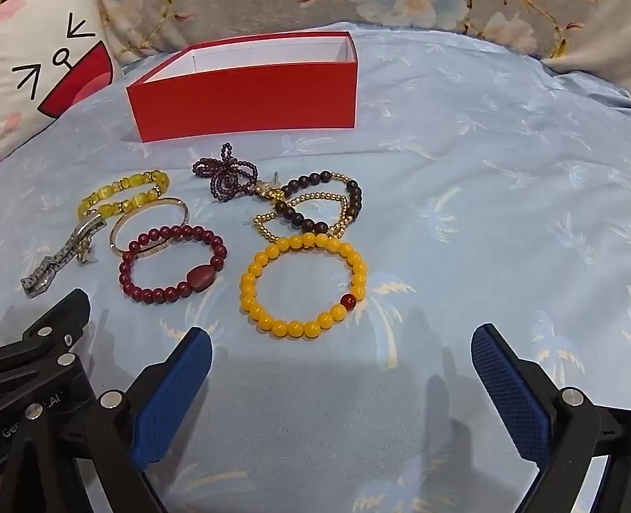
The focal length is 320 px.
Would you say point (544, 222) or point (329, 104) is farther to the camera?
point (329, 104)

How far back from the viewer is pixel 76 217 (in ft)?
0.723

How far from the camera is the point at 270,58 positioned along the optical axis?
390 mm

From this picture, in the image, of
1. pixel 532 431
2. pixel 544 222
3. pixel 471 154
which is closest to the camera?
pixel 532 431

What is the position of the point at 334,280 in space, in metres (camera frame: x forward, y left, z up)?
(0.169, -0.010, -0.012)

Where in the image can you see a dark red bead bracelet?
(174,264)

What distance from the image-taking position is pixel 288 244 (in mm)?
180

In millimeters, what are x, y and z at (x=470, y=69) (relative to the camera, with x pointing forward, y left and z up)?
(401, -238, 292)

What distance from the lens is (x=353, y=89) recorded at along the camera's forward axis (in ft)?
0.850

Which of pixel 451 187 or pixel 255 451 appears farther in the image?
pixel 451 187

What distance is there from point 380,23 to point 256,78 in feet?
1.378

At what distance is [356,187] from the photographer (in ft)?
0.704

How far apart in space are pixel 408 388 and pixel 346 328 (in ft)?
0.133

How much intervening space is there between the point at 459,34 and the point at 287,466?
708mm

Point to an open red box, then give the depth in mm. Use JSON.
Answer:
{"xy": [247, 102], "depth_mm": 268}

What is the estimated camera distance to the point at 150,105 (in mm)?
268

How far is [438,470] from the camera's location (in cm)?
10.1

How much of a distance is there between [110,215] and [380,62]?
0.409 metres

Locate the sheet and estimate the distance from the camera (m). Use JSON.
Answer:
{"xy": [549, 204], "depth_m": 0.204}

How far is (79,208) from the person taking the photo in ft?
0.716

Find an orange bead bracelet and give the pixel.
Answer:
(304, 287)
